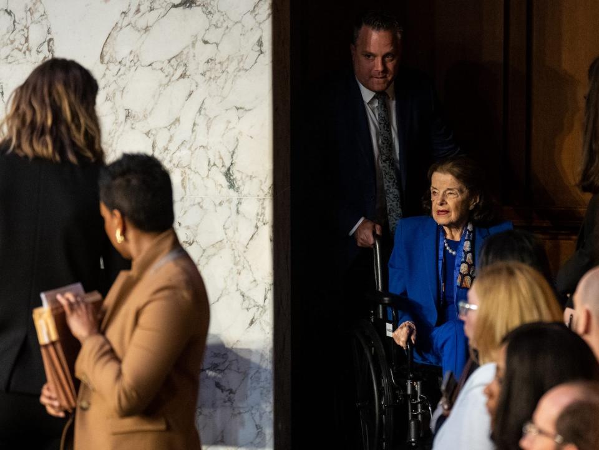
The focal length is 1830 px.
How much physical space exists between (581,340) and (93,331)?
3.85 ft

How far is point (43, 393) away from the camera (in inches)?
175

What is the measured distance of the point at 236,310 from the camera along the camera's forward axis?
7.87 meters

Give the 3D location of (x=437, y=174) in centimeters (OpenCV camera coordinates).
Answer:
(62, -23, 821)

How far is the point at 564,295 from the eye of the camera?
7.10 meters

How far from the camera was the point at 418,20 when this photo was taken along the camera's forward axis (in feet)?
33.5

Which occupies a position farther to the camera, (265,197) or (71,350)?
(265,197)

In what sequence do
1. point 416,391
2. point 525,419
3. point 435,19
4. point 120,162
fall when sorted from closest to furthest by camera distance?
1. point 525,419
2. point 120,162
3. point 416,391
4. point 435,19

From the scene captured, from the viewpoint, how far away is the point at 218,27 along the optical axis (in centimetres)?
779

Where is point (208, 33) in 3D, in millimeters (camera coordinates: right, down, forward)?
(-390, -817, 7805)

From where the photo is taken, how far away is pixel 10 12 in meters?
7.96

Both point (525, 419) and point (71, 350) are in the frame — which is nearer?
point (525, 419)

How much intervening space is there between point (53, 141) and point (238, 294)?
3219mm

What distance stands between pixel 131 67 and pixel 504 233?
8.59 feet

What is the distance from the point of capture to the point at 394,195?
8.73 m

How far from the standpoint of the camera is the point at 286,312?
8023 mm

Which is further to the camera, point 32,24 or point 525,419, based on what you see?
point 32,24

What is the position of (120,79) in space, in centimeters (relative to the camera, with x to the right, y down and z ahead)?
(-77, -63, 791)

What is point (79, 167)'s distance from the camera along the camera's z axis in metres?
4.76

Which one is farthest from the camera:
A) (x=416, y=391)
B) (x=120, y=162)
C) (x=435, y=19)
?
(x=435, y=19)

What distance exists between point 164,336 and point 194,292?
0.19 m

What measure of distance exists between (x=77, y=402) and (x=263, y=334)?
353 cm

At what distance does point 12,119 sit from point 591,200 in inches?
111
